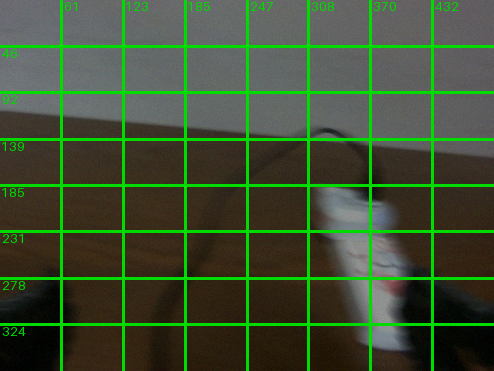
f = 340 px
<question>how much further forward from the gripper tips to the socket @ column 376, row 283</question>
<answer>About 16.0 cm</answer>
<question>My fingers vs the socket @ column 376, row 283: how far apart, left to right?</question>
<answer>12.9 cm to the right</answer>
